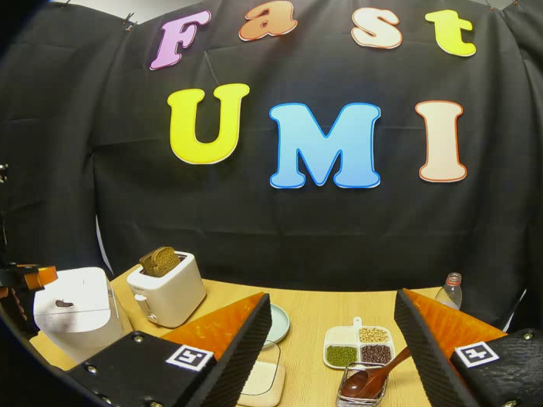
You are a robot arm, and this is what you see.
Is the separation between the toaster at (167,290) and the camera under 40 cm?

No

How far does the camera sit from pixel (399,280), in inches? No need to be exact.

30

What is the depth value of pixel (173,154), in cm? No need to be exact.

86

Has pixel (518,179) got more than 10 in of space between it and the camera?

Yes

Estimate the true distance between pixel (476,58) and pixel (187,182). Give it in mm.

1229

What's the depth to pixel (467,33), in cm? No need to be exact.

53

